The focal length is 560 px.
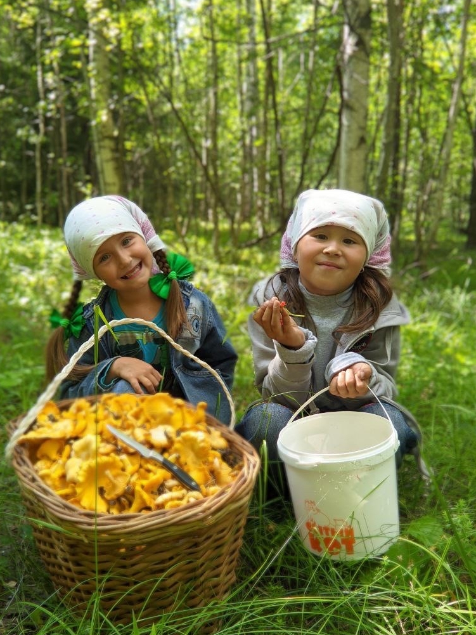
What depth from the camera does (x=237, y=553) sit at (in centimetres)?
159

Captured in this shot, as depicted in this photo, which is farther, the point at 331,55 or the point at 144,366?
the point at 331,55

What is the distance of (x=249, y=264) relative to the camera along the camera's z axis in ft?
22.6

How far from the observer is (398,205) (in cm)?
740

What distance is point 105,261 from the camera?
1.98 metres

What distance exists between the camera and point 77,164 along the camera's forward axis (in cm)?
1371

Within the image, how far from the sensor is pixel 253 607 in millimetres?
1564

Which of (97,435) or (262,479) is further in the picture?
(262,479)

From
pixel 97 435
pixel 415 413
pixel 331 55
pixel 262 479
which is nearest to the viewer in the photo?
pixel 97 435

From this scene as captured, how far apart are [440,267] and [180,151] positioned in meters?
6.95

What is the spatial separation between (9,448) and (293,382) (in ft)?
3.14

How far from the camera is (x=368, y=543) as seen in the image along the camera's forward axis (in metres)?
1.64

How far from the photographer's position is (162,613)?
4.70 feet

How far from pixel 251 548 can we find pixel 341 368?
653 mm

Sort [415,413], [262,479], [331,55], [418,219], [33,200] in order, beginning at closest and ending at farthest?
[262,479] < [415,413] < [418,219] < [331,55] < [33,200]

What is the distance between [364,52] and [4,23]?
1207 centimetres

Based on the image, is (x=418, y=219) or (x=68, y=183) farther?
(x=68, y=183)

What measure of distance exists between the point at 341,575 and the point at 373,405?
2.03ft

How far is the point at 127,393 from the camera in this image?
1.79 meters

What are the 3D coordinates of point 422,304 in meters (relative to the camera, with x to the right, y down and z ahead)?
(1.57, -0.11, 4.85)

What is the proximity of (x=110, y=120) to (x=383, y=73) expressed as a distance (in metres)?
5.44

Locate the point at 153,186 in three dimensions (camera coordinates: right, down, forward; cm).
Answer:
(-214, -332, 1415)

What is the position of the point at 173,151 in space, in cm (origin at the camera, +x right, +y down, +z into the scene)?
(-120, -307, 1040)
